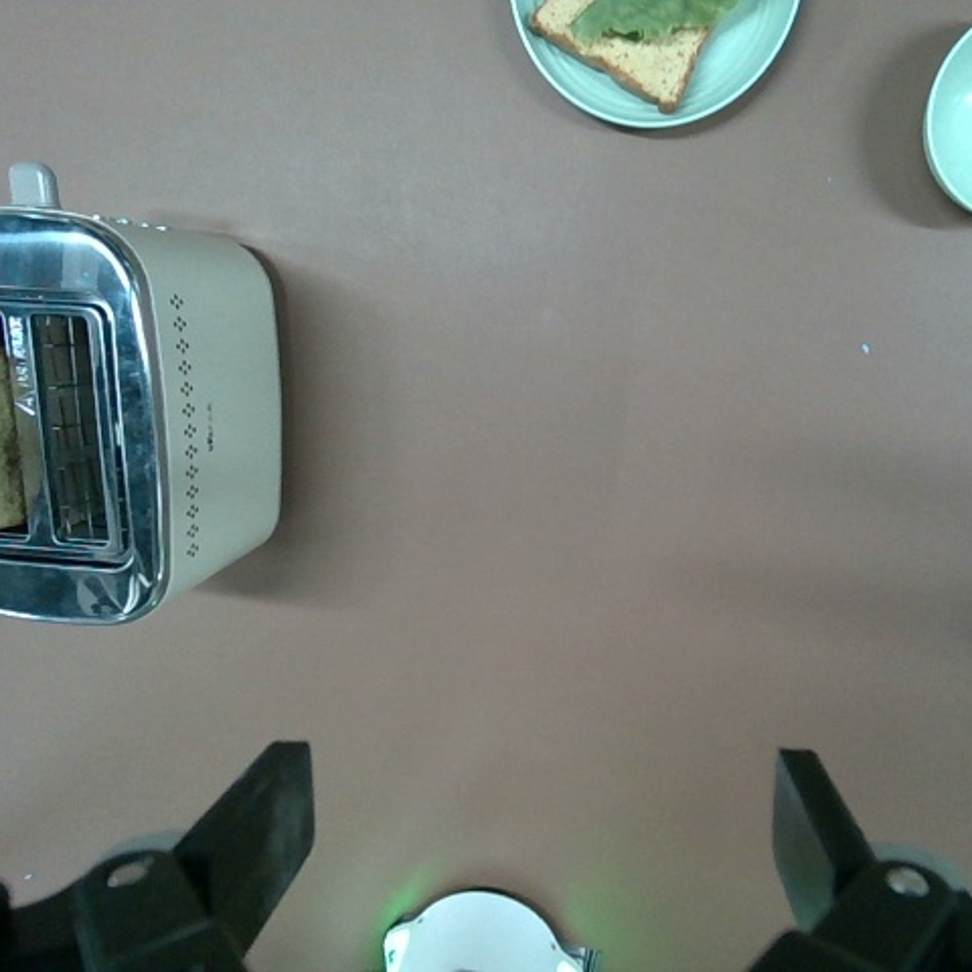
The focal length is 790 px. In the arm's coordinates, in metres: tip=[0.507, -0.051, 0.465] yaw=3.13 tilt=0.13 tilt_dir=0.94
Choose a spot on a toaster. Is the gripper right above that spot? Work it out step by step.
Toaster: pixel (134, 329)
Spot straight below the gripper: (623, 461)
Offset right in the image ≈ -0.274 m
Offset up in the image ≈ 0.107 m
Image right, in the arm's axes = (cos(yaw), sin(yaw)) = (cos(3.13), sin(3.13)) = (-1.000, 0.012)
Image up, in the arm's axes = (-sin(yaw), cos(yaw)) = (-0.012, -1.000)
Move = offset right × image right + offset up × image up = -0.274 × (-1.000, 0.012) + 0.107 × (-0.012, -1.000) = (0.273, -0.110) m
Goal = tip + move = (0.507, -0.051) + (0.273, -0.110) = (0.780, -0.161) m
Distance to move = √(0.273² + (-0.110)²) = 0.294 m
Lined up (within 0.02 m)? 0.294 ≥ 0.02, so no
